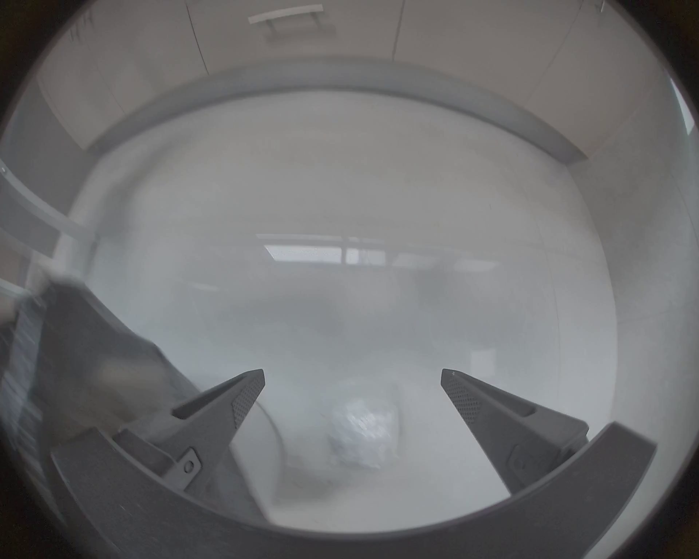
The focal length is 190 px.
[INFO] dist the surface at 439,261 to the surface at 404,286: 67 mm.
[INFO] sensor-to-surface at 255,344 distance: 199 mm.
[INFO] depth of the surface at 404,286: 230 mm.
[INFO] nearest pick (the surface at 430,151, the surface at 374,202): The surface at 374,202.
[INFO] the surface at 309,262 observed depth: 232 mm.
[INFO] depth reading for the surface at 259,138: 304 mm.
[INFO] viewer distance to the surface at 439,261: 244 mm.
